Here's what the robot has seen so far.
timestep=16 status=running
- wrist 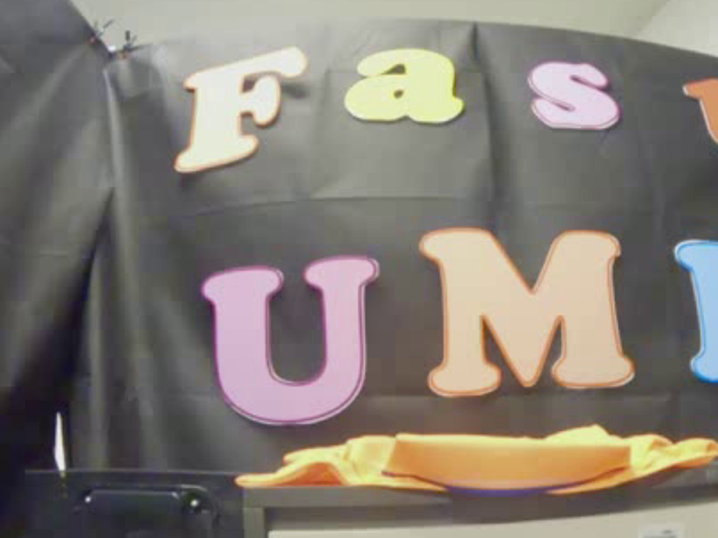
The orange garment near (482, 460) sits thirty-four centimetres from the camera.
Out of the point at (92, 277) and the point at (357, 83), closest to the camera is the point at (92, 277).
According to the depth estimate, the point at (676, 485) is thirty-four centimetres from the camera.
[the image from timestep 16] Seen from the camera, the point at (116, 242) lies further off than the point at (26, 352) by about twenty-six centimetres.
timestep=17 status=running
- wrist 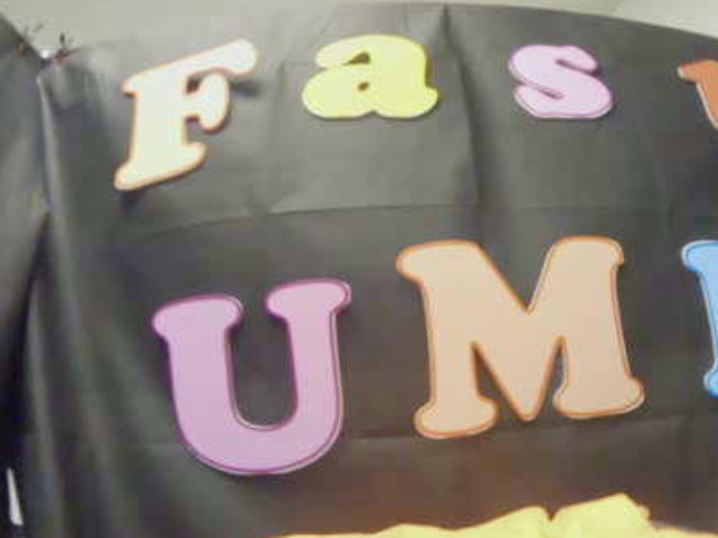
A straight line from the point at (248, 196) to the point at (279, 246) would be twelve centimetres long.
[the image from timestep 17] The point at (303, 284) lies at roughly eighty-three centimetres from the camera.
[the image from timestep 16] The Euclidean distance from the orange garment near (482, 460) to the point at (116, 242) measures eighty-nine centimetres.
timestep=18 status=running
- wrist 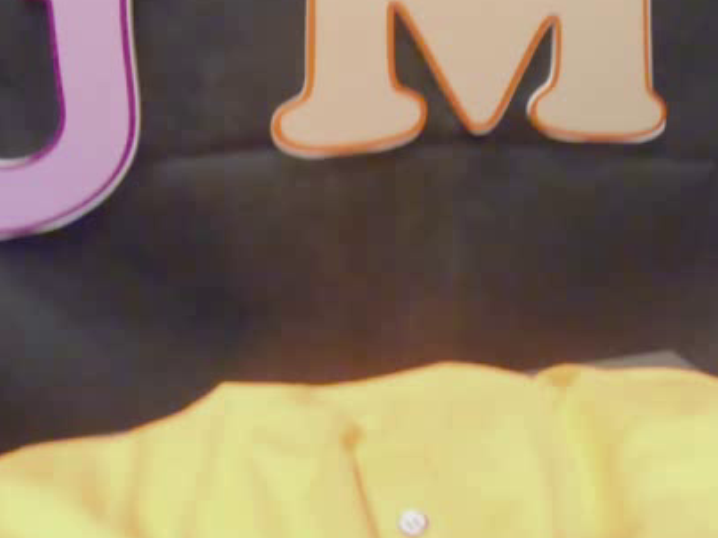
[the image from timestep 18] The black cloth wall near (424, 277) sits fifty-two centimetres from the camera.
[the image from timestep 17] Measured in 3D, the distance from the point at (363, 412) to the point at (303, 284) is twenty-three centimetres.
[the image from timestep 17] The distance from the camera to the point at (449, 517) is seventy-three centimetres.
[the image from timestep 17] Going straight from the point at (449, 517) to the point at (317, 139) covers seventy centimetres.
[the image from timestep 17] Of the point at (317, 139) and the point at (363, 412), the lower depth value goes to the point at (363, 412).
